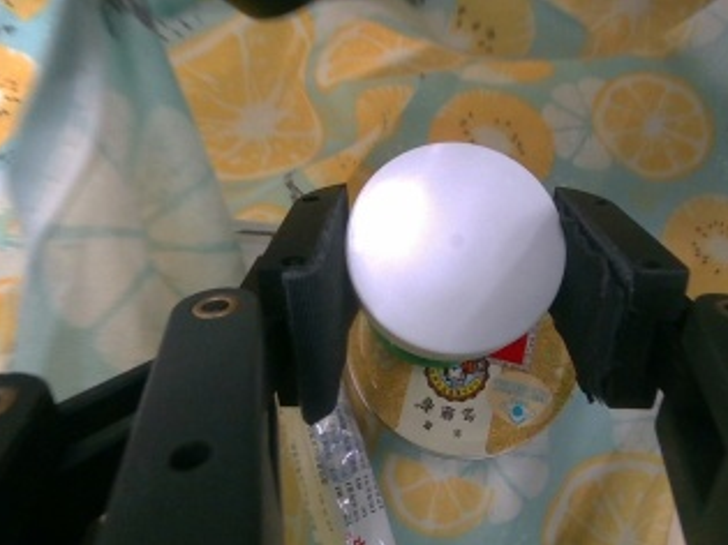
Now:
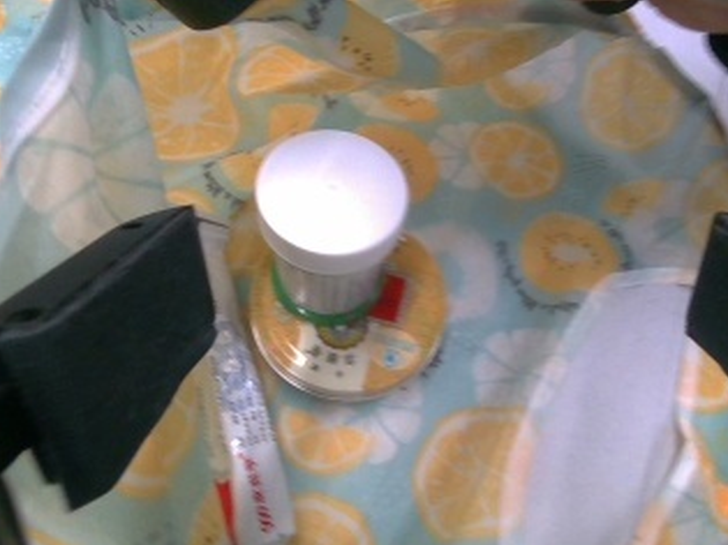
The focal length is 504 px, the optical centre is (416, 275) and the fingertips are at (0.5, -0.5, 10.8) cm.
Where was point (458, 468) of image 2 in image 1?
[596, 530]
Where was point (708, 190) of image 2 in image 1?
out of view
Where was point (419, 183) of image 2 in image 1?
[532, 165]
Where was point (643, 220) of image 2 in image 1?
out of view
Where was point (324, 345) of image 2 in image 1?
[437, 396]
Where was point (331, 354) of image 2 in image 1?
[446, 408]
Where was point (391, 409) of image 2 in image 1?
[514, 458]
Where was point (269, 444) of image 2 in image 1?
[377, 514]
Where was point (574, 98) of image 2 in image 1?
out of view
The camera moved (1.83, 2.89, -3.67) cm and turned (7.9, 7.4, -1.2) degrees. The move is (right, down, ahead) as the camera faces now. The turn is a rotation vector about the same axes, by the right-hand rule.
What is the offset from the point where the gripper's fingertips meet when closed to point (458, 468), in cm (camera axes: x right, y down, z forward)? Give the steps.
Match in image 1: (596, 530)
Lens distortion: small
With the camera's turn undone = (596, 530) rotated by (-7.9, -7.4, 1.2) degrees = (531, 616)
Parallax in y = 616 - 468 = 148 px
Pixels from centre = 616 - 275 = 341 px
Depth = (focal length * move down - pixels from centre * move ahead) / parallax = (504 * 2.89 - 341 * (-3.67)) / 148 = (1456.56 - (-1251.47)) / 148 = 2708.03 / 148 = 18.3 cm
Right of the camera = (x - centre x) * depth / focal length = (458 - 416) * 18.3 / 504 = 1.5 cm
Down from the camera = (y - centre y) * depth / focal length = (468 - 275) * 18.3 / 504 = 7.0 cm
Offset = (right, down, depth) - fingertips = (1.5, 7.0, 18.3) - (0.5, -0.5, 10.8) = (1.0, 7.5, 7.5) cm
Between the fingers? no
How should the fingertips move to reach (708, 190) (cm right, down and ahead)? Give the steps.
Match in image 1: out of view, so can't triangulate
Estimated depth ≈ 23.4 cm
Right of the camera ≈ 13.7 cm
Down from the camera ≈ -4.0 cm
Offset = (right, down, depth) - fingertips = (13.7, -4.0, 23.4) - (0.5, -0.5, 10.8) = (13.2, -3.5, 12.6) cm
Between the fingers? no
